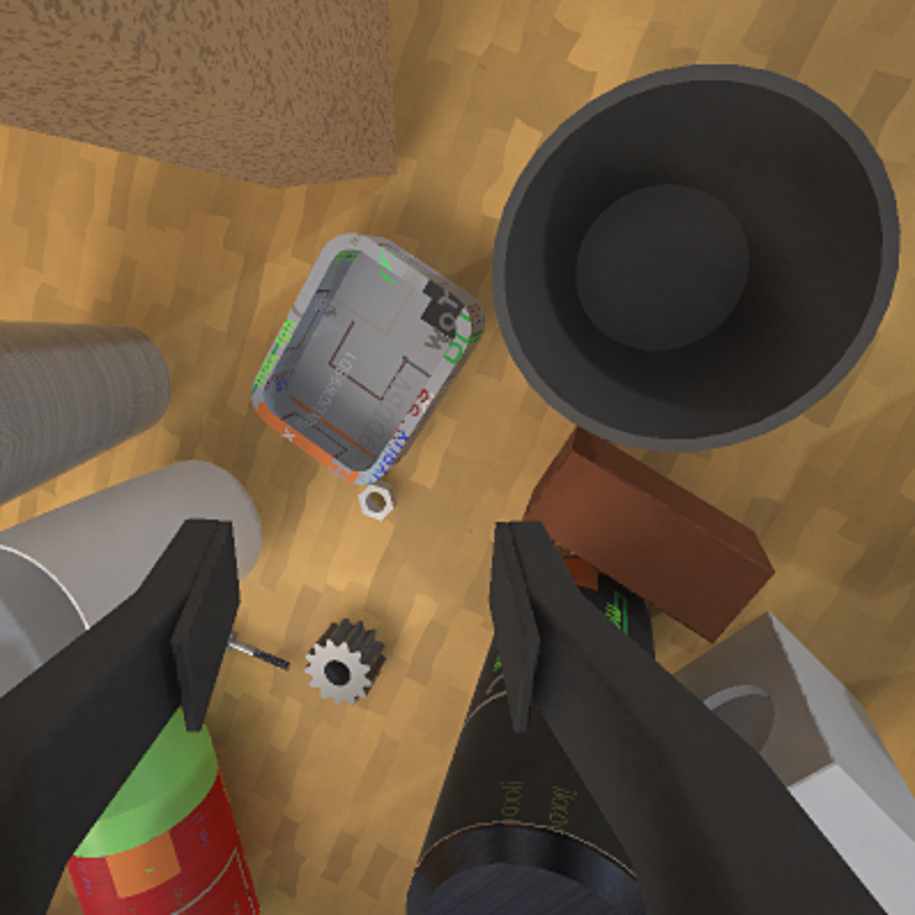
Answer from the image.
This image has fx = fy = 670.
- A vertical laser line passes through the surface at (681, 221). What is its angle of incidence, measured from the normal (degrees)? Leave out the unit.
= 0
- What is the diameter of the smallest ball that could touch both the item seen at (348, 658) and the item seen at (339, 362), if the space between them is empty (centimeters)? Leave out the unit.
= 7
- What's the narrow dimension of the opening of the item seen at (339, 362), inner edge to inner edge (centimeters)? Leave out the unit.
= 5
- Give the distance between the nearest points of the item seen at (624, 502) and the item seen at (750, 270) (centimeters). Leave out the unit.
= 2
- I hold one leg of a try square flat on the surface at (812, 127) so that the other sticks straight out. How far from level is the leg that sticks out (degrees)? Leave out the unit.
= 10
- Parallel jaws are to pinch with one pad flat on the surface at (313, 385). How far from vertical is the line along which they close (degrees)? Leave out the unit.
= 0
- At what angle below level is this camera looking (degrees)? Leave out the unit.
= 70
